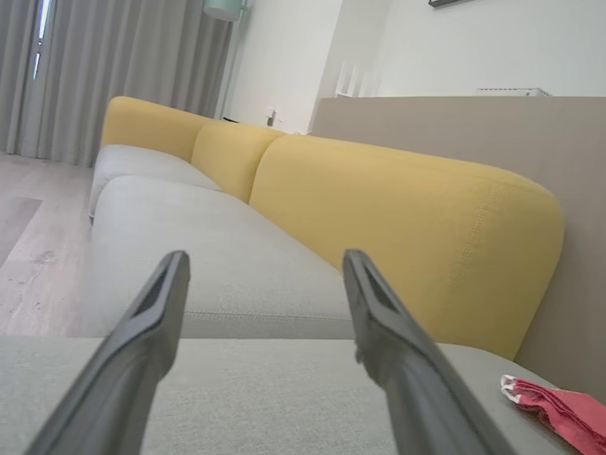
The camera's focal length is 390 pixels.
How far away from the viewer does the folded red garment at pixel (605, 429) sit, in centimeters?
About 41.1 cm
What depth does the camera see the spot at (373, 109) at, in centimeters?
About 159.4 cm
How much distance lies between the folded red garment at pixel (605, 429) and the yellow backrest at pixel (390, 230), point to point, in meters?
About 0.570 m
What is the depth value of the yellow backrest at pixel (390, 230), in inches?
About 36.8 in
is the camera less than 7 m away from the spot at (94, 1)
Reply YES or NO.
YES
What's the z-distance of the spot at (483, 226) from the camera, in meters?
About 0.778 m
